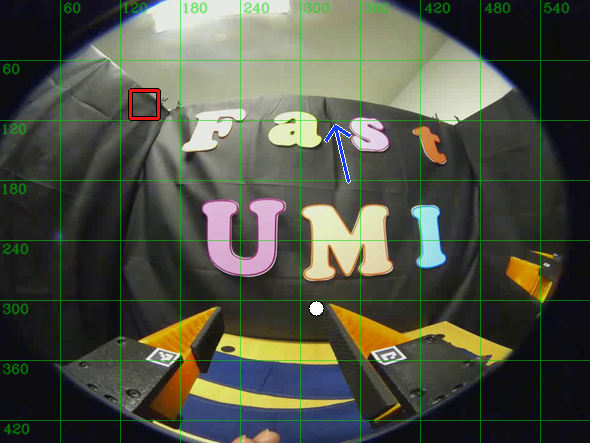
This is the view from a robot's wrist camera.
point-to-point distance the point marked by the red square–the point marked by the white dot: 1436 millimeters
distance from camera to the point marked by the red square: 661 millimeters
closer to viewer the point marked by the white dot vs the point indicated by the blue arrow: The point marked by the white dot
